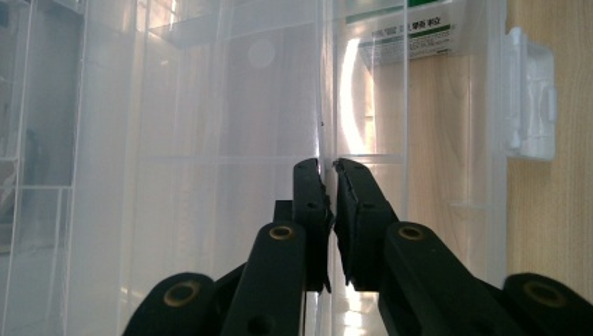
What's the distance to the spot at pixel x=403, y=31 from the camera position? 21.1 cm
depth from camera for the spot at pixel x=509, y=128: 15.2 cm
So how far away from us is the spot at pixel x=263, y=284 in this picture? 5.9 cm
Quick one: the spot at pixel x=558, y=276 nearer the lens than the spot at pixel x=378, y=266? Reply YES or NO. NO
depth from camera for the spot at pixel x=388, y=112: 27.6 cm
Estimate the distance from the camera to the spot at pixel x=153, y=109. 27.2 cm
